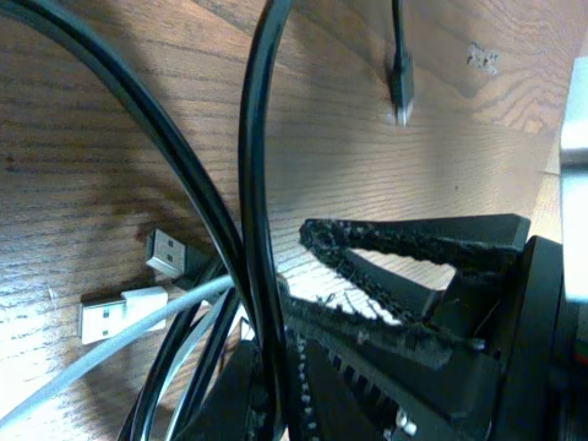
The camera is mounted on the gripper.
Is it the case that the spot at pixel column 108, row 406 lies farther from the camera than the spot at pixel column 294, row 200?
no
Pick the farther one: the spot at pixel column 9, row 164 or the spot at pixel column 342, row 420. Tell me briefly.
The more distant is the spot at pixel column 9, row 164.
Say which is more distant from the camera: the spot at pixel column 213, row 80 or the spot at pixel column 479, row 139. Tell me briefly.
The farther one is the spot at pixel column 479, row 139.
What's the camera depth reading for the spot at pixel column 211, row 173? Tell me briefly.
About 5.6 inches from the camera.
